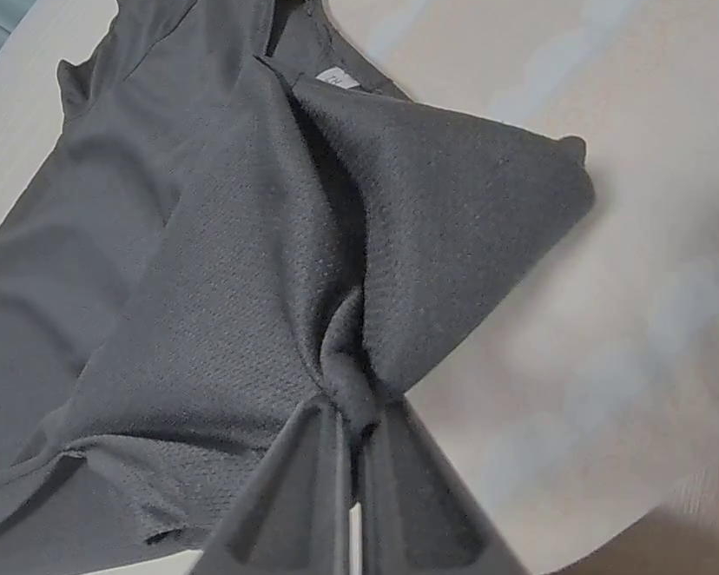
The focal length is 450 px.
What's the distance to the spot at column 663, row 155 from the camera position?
Relative to the camera, the spot at column 663, row 155 sits at a depth of 104 millimeters.
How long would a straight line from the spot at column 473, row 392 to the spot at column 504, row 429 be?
Going straight from the spot at column 473, row 392 to the spot at column 504, row 429 covers 13 millimeters.
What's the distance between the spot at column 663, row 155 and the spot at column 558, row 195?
Straight-line distance, the spot at column 663, row 155 to the spot at column 558, row 195: 34 millimeters.
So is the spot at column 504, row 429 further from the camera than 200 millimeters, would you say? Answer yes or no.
No
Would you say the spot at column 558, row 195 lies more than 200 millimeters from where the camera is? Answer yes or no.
No
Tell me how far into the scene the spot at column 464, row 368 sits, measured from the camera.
The scene depth at the spot at column 464, row 368 is 125 millimeters.
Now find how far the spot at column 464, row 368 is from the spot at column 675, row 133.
The vector from the spot at column 675, row 133 to the spot at column 464, row 368 has a length of 86 millimeters.
